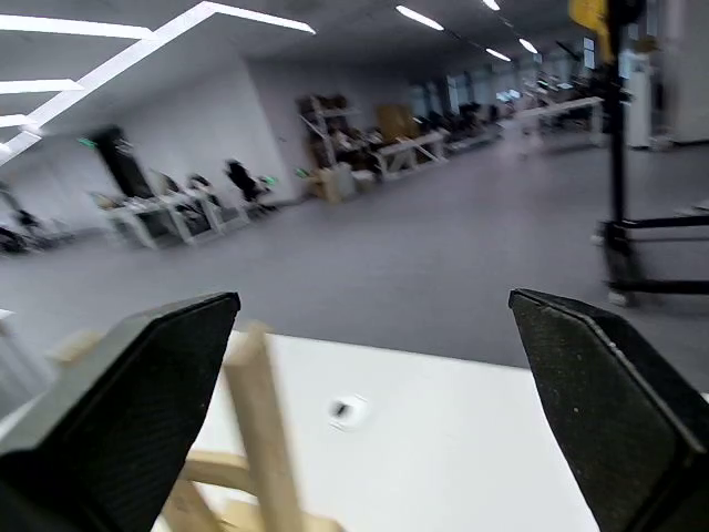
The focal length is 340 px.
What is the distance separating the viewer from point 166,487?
72mm

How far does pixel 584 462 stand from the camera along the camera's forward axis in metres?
0.069

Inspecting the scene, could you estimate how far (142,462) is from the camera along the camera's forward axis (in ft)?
0.221

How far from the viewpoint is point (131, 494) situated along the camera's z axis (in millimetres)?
66

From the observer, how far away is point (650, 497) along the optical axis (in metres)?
0.060

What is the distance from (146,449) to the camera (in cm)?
6.8

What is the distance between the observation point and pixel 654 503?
60 mm

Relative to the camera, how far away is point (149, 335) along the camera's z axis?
0.066 metres

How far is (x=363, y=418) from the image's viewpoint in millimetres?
438
